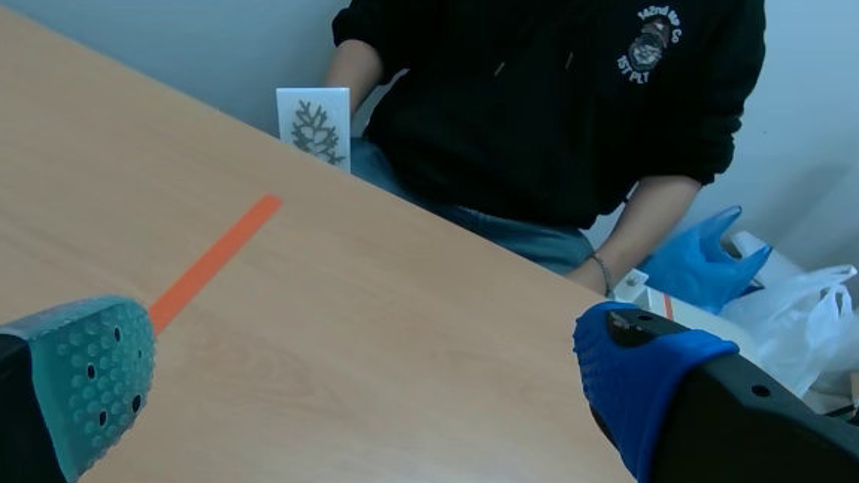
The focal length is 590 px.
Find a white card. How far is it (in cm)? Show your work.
Pixel: (312, 115)
Opposite edges: (279, 129), (349, 129)
Apparent span = 349 - 279 = 70 px
Real span ~ 9.7 cm
Depth = focal length * real span / apparent span = 590 * 9.7 / 70 = 81.8 cm
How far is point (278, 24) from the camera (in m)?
1.004
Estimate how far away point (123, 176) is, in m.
0.547
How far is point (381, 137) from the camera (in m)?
0.869
